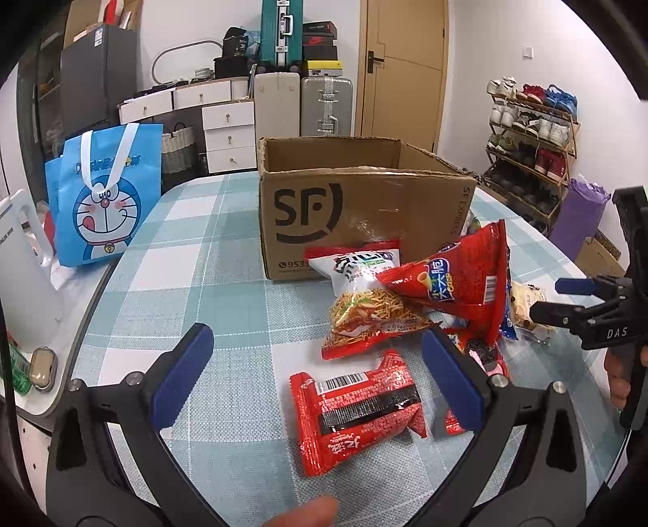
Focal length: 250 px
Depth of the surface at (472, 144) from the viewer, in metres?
1.979 m
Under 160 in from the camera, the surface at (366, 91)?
yes
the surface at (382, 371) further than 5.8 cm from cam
yes
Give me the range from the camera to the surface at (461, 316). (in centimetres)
15.4 cm
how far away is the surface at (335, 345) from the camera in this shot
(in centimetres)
17.3 cm
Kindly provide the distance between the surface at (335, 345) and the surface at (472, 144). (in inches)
105.0 in
